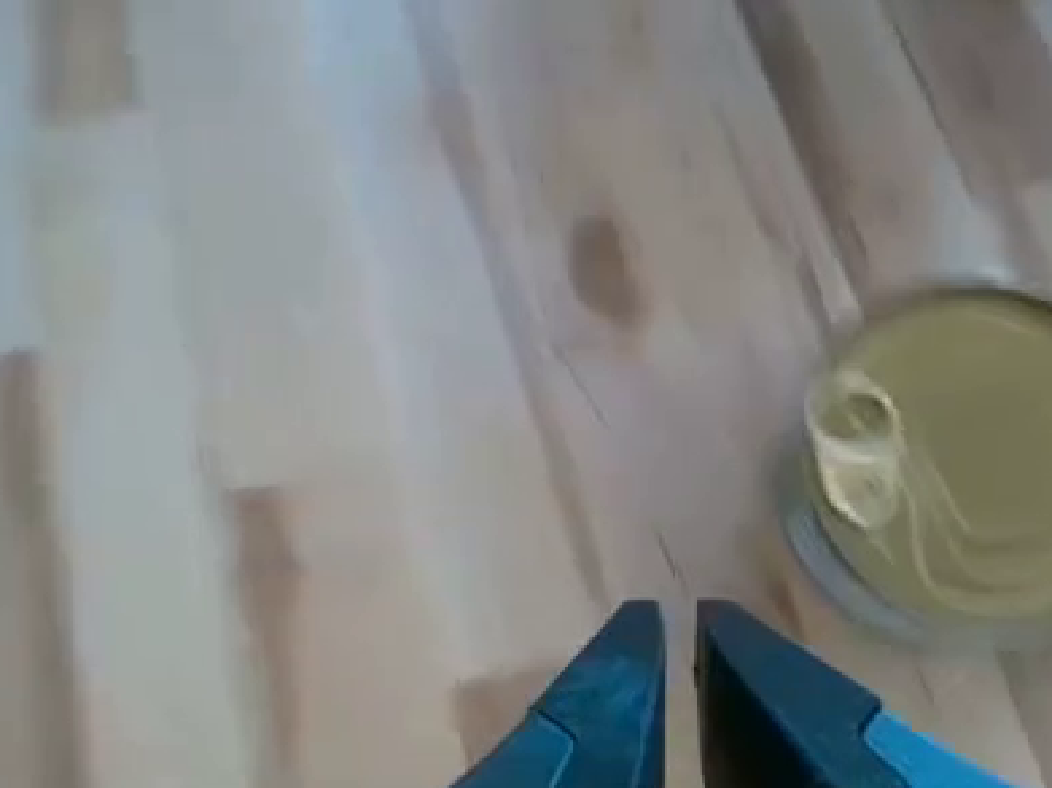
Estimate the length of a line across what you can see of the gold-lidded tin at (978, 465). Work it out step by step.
Real size ≈ 9.9 cm
Edges: (978, 286), (978, 644)
Size in the image = 644 - 286 = 358 px
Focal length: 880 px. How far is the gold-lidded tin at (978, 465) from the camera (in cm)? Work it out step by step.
Depth = focal length · real size / size in the image = 880 · 9.9 / 358 = 24.3 cm
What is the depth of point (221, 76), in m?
0.26
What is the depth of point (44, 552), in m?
0.22
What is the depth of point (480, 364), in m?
0.24
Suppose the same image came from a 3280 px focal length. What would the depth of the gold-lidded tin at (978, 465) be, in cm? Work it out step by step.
Depth = focal length · real size / size in the image = 3280 · 9.9 / 358 = 90.7 cm
